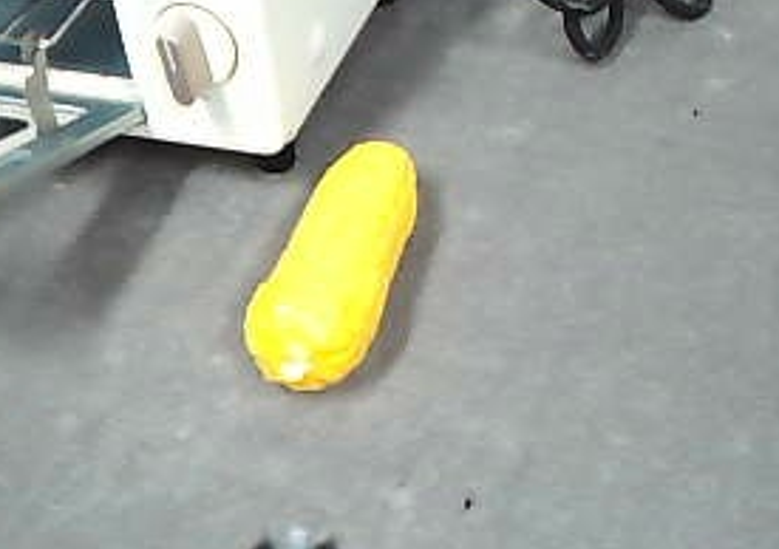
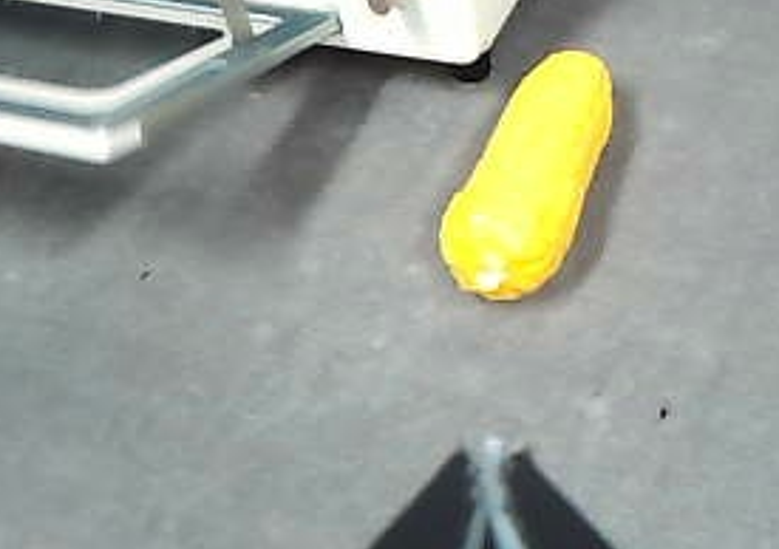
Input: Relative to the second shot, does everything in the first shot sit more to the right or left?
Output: Left
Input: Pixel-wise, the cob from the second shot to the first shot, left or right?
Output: Left
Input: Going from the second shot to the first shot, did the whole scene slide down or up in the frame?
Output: Down
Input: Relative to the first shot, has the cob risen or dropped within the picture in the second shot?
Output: Risen
